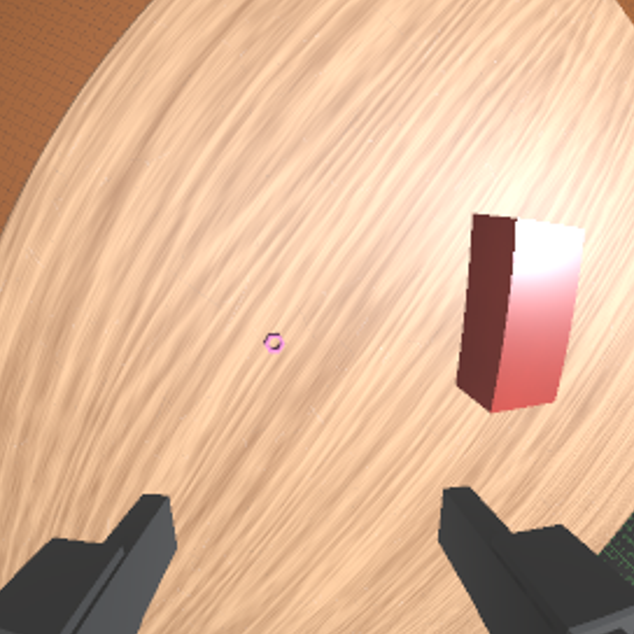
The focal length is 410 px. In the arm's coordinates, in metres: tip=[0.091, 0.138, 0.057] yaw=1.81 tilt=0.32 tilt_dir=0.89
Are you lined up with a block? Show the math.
Block: pixel (518, 311)
Spot straight below the gripper: (255, 358)
Offset right in the image ≈ 0.135 m
Offset up in the image ≈ 0.031 m
Image right, in the arm's axes = (cos(yaw), sin(yaw)) = (cos(1.81), sin(1.81)) = (-0.237, 0.972)
Image up, in the arm's axes = (-sin(yaw), cos(yaw)) = (-0.972, -0.237)
Move = offset right * image right + offset up * image up = 0.135 * (-0.237, 0.972) + 0.031 * (-0.972, -0.237) = (-0.062, 0.124) m
New position = tip + move = (0.091, 0.138) + (-0.062, 0.124) = (0.029, 0.262) m
Distance to move = sqrt((-0.062)^2 + 0.124^2) = 0.139 m
Lined up (within 0.02 m)? 0.139 >= 0.02, so no
